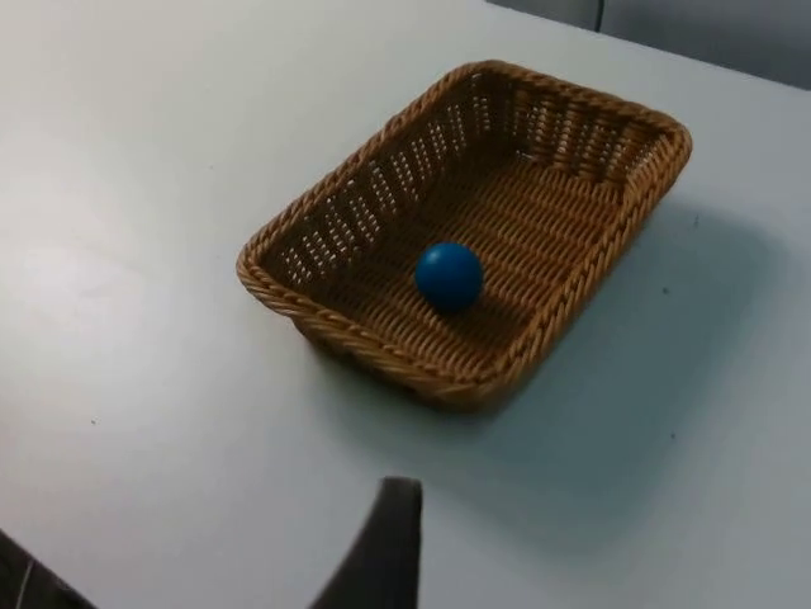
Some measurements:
**The basket at <368, 343> or the ball, which one is longer in real life?
(A) the basket
(B) the ball**
(A)

**The spot occupied by the ball at <449, 275> is where the basket at <368, 343> needs to end up; what move in the camera's left/right, up/down and forward/back directions gets it there?
(A) right: 1.9 inches / up: 1.6 inches / forward: 2.2 inches
(B) left: 1.9 inches / down: 1.6 inches / forward: 2.2 inches
(C) left: 1.9 inches / up: 1.6 inches / forward: 2.2 inches
(D) right: 1.9 inches / down: 1.6 inches / forward: 2.2 inches**
(A)

